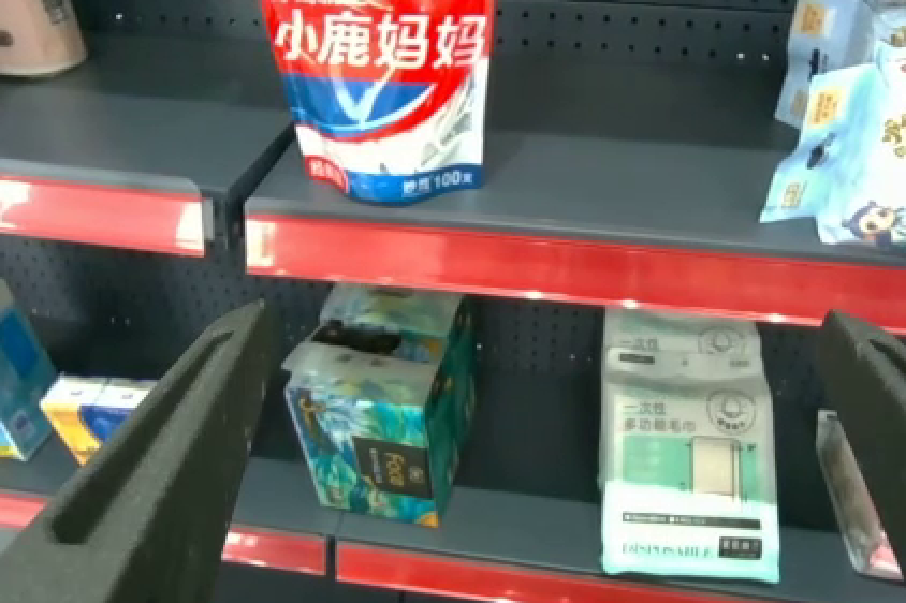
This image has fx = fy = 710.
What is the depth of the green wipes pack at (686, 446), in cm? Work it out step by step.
True size ≈ 16.6 cm
Edge pixels: (601, 444), (770, 449)
Apparent size = √((770 − 601)² + (449 − 444)²) = 169 px
Distance = focal length × true size / apparent size = 710 × 16.6 / 169 = 69.7 cm
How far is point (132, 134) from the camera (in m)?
0.504
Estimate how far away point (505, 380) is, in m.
0.881
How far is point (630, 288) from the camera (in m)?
0.439
